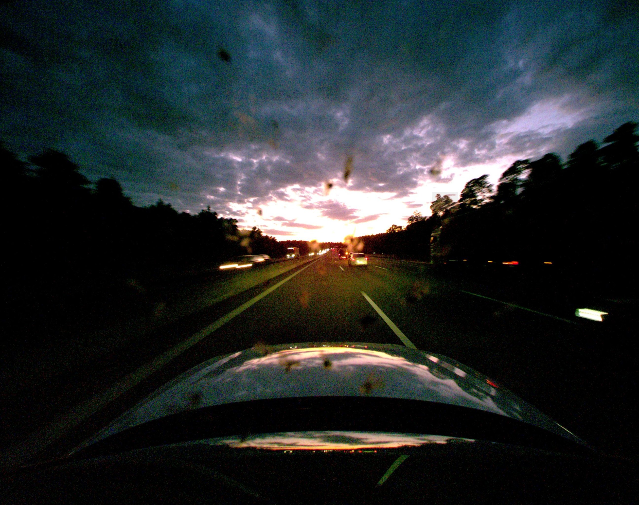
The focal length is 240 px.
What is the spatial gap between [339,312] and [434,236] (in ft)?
57.7

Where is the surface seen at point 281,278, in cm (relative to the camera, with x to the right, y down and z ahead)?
(-255, 161, 1426)

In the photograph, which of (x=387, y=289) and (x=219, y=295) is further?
(x=387, y=289)

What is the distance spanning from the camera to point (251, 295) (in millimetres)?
8655

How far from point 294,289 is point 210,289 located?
340cm

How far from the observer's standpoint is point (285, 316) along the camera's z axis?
5725mm

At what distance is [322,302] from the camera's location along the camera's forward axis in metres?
7.24

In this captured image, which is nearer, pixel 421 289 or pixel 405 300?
pixel 405 300

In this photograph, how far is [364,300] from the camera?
293 inches

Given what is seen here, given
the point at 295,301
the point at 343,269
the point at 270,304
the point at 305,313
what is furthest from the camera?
the point at 343,269

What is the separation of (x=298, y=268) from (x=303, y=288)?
13.4 m

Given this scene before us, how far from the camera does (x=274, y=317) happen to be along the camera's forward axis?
564cm

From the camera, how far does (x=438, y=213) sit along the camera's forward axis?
252ft

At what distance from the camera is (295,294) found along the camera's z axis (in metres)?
8.75

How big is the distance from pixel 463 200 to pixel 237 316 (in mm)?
75572

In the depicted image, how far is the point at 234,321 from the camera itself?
5382 millimetres

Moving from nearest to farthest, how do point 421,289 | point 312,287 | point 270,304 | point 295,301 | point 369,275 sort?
1. point 270,304
2. point 295,301
3. point 421,289
4. point 312,287
5. point 369,275

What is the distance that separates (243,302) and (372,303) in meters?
3.98

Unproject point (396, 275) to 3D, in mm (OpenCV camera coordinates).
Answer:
(4607, 1507, 15251)

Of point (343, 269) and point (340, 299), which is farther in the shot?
point (343, 269)

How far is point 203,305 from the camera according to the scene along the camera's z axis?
661cm

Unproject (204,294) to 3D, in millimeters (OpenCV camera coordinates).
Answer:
(-3501, 1249, 6979)

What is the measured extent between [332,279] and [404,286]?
4.35m
